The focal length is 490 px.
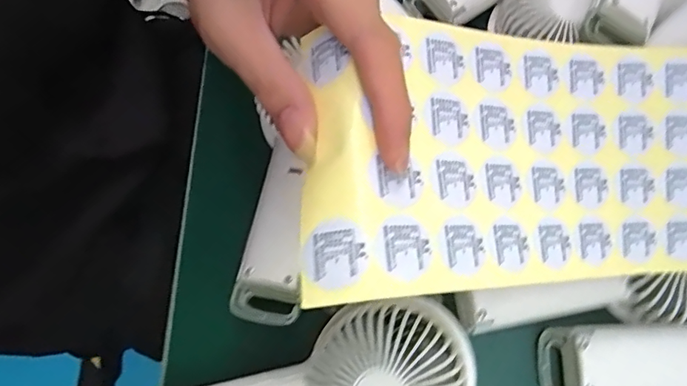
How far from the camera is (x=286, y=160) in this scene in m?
0.304

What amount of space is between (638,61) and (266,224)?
0.720ft

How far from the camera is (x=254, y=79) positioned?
199 mm

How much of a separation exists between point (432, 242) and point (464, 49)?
86 millimetres

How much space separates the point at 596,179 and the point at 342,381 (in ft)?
0.515

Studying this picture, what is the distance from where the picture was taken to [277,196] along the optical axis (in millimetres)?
301

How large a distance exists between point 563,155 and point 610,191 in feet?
0.102

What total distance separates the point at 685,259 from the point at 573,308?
0.066 m

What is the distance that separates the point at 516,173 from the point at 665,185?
0.084 metres

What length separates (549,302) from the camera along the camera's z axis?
0.260 m

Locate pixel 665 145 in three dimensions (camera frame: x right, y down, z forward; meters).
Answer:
(0.159, -0.023, 0.221)

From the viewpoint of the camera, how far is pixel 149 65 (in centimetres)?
40.1

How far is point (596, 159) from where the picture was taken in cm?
21.9

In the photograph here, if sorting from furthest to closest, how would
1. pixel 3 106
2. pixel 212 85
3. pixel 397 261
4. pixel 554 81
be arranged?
pixel 212 85
pixel 3 106
pixel 554 81
pixel 397 261

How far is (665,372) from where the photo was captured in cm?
23.3

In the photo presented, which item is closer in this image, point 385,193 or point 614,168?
point 385,193

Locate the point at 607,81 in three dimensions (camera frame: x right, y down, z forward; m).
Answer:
(0.128, -0.054, 0.221)

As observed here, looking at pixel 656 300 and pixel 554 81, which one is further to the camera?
pixel 656 300

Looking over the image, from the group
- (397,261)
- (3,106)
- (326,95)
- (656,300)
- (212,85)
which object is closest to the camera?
(397,261)

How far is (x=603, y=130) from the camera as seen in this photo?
0.219 m

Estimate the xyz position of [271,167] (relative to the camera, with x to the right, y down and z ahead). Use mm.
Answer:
(-42, -16, 309)

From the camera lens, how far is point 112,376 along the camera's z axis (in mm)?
455

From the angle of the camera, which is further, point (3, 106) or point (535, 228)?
point (3, 106)
